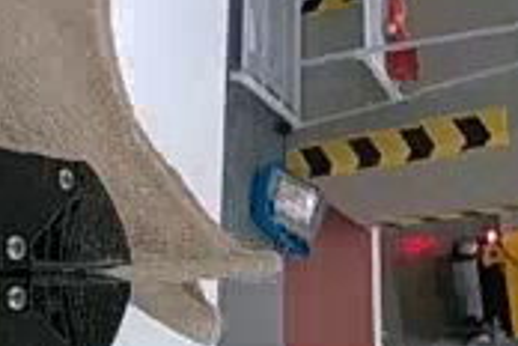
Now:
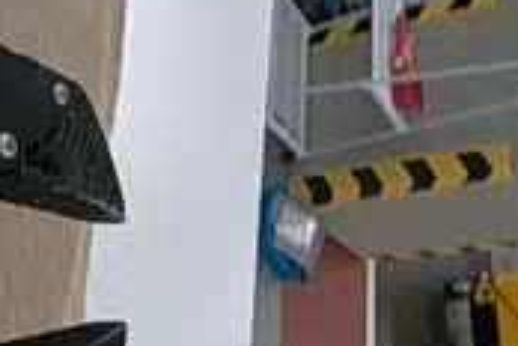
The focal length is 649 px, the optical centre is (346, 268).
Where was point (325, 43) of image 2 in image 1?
[318, 11]
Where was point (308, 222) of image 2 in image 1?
[306, 195]
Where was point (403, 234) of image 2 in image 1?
[403, 202]
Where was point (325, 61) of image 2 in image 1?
[318, 30]
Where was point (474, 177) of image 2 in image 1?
[472, 143]
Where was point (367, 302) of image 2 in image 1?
[373, 270]
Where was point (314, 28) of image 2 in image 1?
out of view
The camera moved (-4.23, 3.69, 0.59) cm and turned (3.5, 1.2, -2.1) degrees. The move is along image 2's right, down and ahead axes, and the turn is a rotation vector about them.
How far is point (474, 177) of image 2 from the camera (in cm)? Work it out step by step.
In image 1: (472, 143)
Lens distortion: small
Corrected for the turn = (472, 143) rotated by (-3.5, -1.2, 2.1) degrees = (461, 188)
Shift in x = 461 − 474 = -13 px
Pixels from centre = 461 − 346 = 115 px
Depth = (focal length × move right − pixels from centre × move ahead) ÷ shift = (649 × (-4.23) − 115 × 0.59) ÷ (-13) = (-2745.27 − 67.85) ÷ (-13) = -2813.12 ÷ (-13) = 216.4 cm
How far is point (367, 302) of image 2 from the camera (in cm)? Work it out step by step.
In image 1: (373, 270)
Lens distortion: small
Corrected for the turn = (373, 270) rotated by (-3.5, -1.2, 2.1) degrees = (359, 310)
Shift in x = 359 − 367 = -8 px, too small to triangulate
Depth ≈ 319.8 cm
